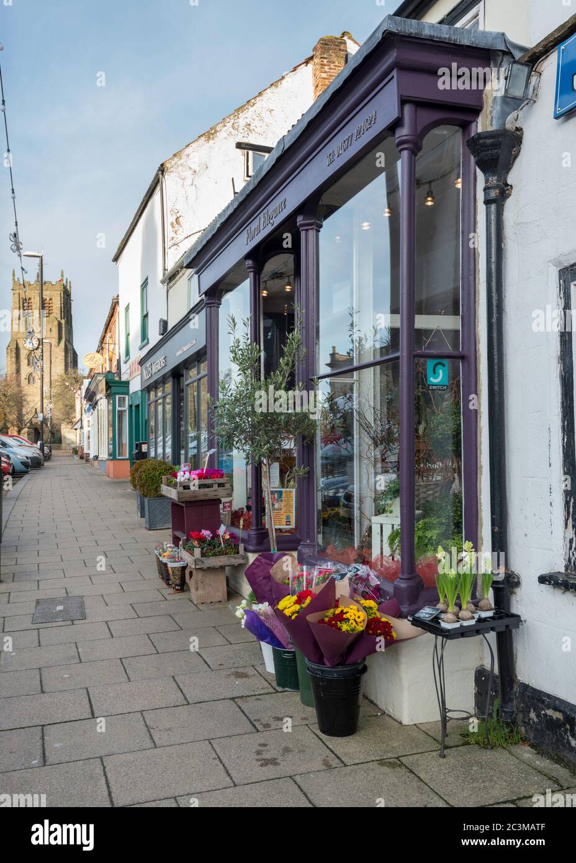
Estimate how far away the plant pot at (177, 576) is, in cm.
776.6
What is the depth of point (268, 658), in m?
5.070
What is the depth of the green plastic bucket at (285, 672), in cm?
482.4
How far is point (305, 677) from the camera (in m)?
4.516
